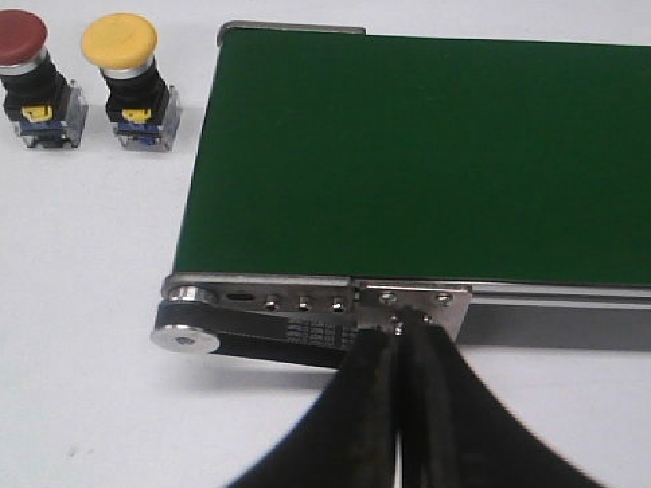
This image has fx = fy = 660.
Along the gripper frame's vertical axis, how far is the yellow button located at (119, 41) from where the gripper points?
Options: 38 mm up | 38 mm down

38 mm up

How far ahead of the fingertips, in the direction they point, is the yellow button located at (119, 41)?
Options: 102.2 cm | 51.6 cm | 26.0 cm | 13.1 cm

26.0 cm

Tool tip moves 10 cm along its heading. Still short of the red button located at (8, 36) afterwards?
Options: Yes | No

Yes

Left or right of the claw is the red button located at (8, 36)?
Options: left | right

left

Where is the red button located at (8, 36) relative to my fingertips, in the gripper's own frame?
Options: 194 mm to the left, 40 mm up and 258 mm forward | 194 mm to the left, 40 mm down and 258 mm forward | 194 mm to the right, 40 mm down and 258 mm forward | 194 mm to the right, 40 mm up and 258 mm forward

194 mm to the left, 40 mm up and 258 mm forward

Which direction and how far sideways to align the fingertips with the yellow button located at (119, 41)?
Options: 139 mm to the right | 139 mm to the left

139 mm to the left

